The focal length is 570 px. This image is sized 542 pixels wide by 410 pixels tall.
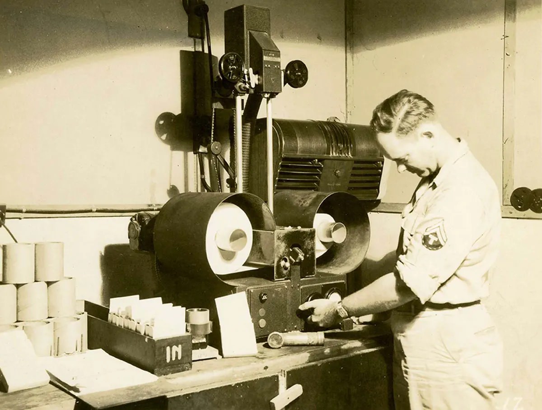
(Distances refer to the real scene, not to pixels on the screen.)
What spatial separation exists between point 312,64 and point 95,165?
1548mm

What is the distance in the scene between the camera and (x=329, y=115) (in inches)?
144

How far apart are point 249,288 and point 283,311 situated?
20cm

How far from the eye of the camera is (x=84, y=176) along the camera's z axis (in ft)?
9.02

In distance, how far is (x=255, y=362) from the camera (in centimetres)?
205

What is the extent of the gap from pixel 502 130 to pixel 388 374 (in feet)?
4.31

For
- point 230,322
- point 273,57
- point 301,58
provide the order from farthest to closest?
point 301,58, point 273,57, point 230,322

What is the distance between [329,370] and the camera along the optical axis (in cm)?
218

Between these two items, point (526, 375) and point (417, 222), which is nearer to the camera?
point (417, 222)

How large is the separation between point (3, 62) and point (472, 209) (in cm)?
207

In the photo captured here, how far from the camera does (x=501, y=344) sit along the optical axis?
219 cm

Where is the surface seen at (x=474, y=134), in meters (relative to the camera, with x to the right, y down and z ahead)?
(1.05, -0.36, 2.93)

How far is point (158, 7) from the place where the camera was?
2.99 m

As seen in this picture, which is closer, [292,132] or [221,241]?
[221,241]

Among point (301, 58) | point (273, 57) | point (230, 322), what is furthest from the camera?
point (301, 58)

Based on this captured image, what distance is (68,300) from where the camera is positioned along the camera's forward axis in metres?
2.28

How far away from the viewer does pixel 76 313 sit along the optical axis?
7.65ft

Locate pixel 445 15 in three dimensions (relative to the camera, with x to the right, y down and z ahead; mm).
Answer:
(947, -1034, 3102)

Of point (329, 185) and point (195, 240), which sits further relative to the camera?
point (329, 185)

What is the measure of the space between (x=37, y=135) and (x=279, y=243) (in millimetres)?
1241

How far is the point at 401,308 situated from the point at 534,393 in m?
0.95

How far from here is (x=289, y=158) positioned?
2873 mm

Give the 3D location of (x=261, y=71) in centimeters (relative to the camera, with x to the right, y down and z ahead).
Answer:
(-4, -62, 264)
